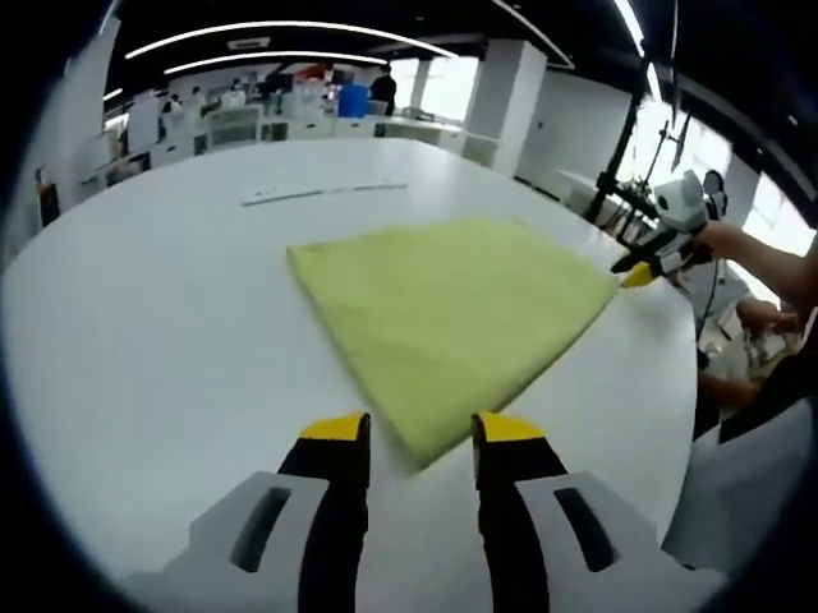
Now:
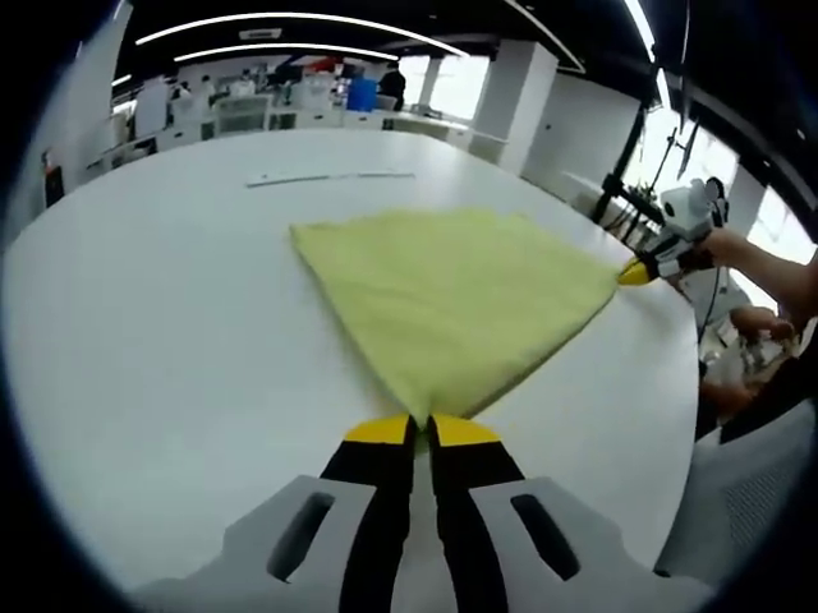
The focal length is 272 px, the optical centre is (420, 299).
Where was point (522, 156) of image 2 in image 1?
[515, 155]
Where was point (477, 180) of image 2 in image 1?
[471, 187]
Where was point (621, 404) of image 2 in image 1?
[619, 410]
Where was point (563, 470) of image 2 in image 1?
hidden
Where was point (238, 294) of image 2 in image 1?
[239, 320]
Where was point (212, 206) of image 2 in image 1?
[208, 227]
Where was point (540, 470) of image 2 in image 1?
hidden
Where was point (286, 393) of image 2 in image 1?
[293, 418]
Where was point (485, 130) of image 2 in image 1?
[477, 131]
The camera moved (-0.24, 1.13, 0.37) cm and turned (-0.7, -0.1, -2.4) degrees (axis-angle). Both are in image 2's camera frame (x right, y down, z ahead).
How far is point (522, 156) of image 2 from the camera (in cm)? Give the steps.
Same point in image 1: (515, 155)
Lens distortion: too large to triangulate
Depth by eye ≈ 396.5 cm
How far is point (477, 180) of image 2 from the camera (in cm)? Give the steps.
Same point in image 1: (471, 187)
Lens distortion: too large to triangulate
Depth by eye ≈ 54.3 cm
